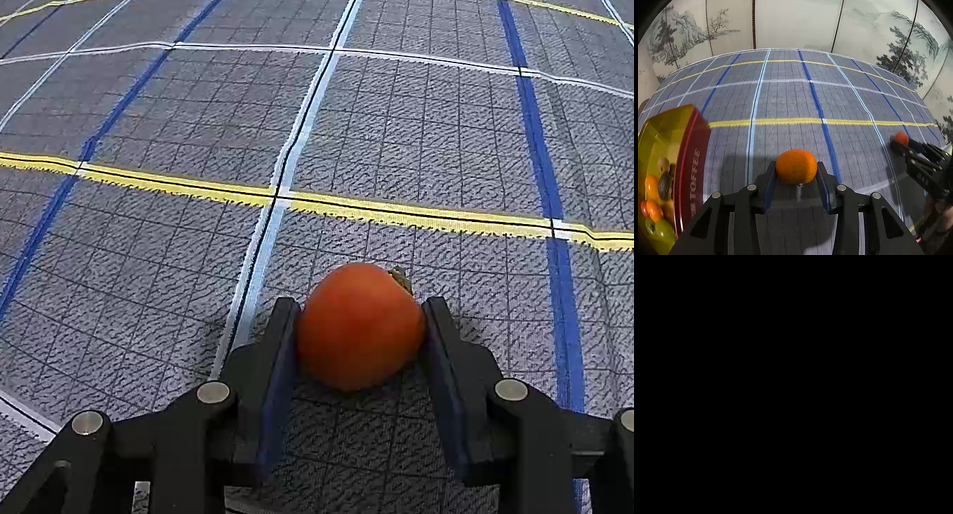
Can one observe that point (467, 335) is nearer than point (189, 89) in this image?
Yes

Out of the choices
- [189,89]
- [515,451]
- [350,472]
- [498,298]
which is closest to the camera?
[515,451]

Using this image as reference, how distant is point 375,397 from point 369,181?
8.1 cm

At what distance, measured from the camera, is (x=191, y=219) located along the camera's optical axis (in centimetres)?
15.6

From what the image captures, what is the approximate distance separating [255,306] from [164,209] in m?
0.06

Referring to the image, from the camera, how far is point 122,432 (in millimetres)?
76

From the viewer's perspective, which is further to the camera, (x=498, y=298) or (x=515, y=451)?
(x=498, y=298)

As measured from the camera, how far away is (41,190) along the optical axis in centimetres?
17.4

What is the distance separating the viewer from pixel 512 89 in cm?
18.3

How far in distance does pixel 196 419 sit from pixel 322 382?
45mm

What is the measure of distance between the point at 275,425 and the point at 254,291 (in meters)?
0.06

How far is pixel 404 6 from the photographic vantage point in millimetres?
237

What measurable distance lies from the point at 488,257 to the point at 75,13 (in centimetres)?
39.3

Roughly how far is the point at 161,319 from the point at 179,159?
0.07m

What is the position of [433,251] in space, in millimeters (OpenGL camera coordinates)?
(39, 1, -139)

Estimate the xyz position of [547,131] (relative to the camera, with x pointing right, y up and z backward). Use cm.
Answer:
(10.3, 5.5, -16.6)

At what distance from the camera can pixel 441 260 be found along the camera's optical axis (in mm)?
137

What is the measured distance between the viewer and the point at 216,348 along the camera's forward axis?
0.13m

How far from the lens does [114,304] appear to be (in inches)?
5.48

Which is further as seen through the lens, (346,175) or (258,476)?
(346,175)

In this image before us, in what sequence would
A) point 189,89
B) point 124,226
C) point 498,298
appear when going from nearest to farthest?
point 498,298 < point 124,226 < point 189,89

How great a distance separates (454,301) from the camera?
0.423 feet

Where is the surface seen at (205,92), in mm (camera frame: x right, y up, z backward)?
(-58, 82, -201)
